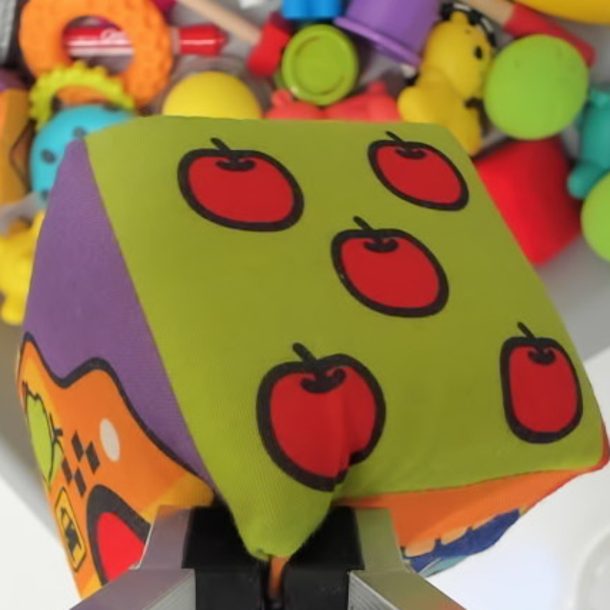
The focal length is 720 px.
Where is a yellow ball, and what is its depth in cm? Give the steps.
Location: (205, 95)
Edges: (167, 95), (253, 95)
Apparent size = 253 − 167 = 86 px
True size ≈ 5.1 cm
Distance = focal length × true size / apparent size = 720 × 5.1 / 86 = 42.7 cm
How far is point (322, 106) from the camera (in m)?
0.445
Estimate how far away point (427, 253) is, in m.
0.131
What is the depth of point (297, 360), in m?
0.107
